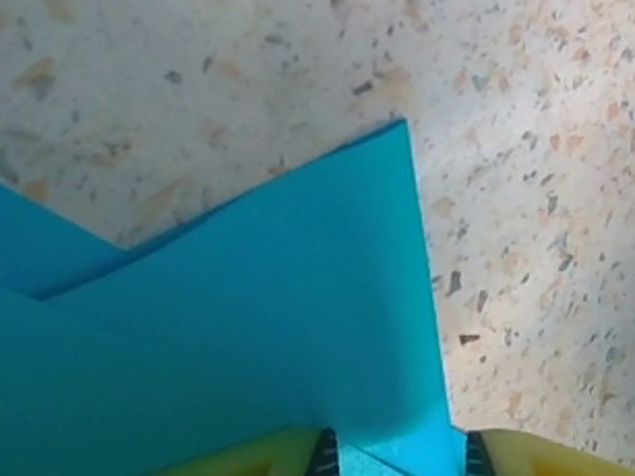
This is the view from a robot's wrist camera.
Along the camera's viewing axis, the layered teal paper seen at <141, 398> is 7.8 centimetres out.
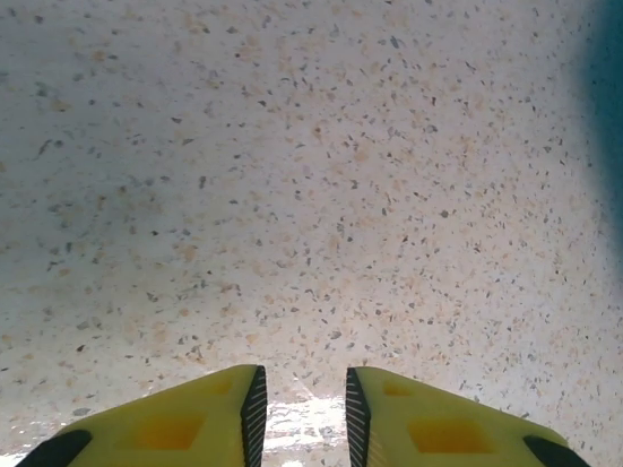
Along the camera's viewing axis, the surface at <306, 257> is 16.6 centimetres out.
